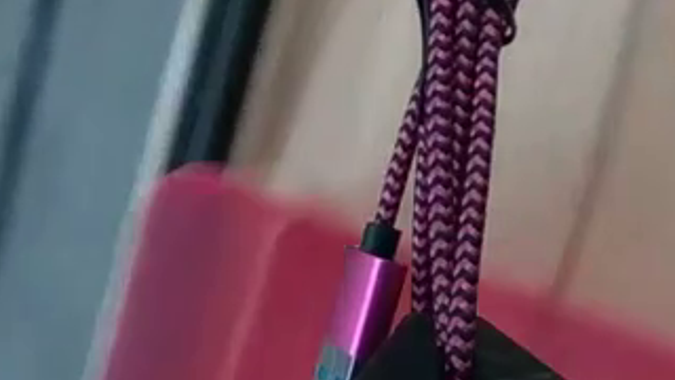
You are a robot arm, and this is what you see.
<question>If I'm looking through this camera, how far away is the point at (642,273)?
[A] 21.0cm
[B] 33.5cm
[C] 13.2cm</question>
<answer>[A] 21.0cm</answer>
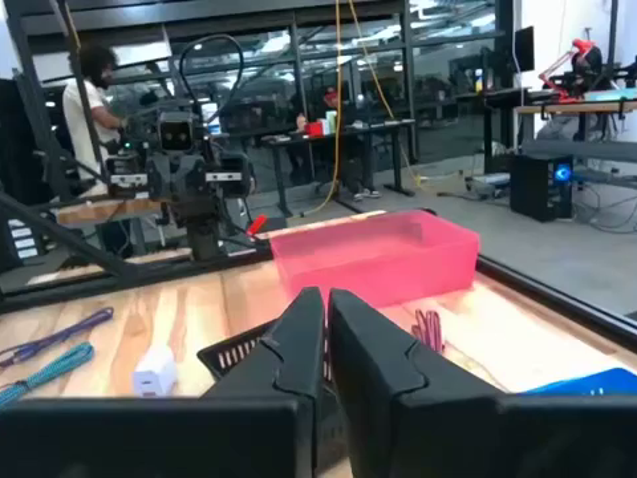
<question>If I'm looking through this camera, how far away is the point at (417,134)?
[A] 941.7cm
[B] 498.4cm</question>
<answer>[B] 498.4cm</answer>
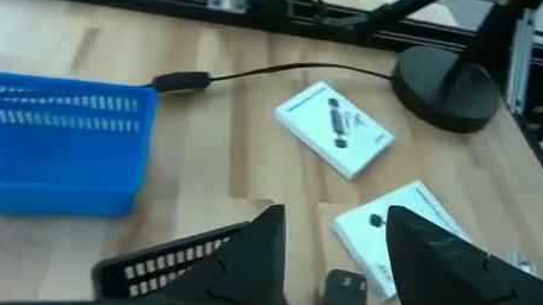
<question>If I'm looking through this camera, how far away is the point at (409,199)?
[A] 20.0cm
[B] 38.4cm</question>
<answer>[B] 38.4cm</answer>
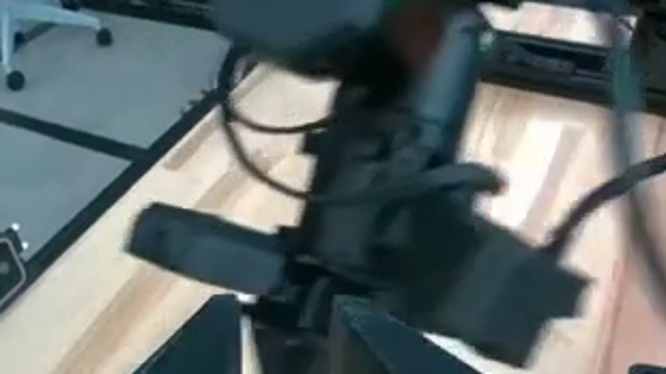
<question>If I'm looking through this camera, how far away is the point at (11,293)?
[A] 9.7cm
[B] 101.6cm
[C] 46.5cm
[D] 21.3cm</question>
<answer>[C] 46.5cm</answer>
